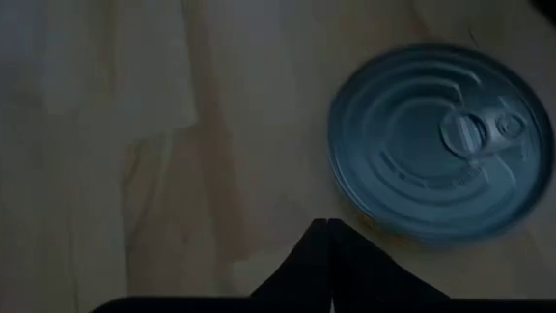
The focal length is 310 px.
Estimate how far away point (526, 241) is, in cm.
13.8
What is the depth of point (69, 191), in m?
0.17
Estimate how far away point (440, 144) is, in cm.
14.7
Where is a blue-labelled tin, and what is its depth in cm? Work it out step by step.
Pixel: (440, 131)
Edge pixels: (441, 44), (441, 241)
Size in pixels = 241 - 44 = 197 px
True size ≈ 9.5 cm
Distance = focal length · true size / size in pixels = 310 · 9.5 / 197 = 14.9 cm
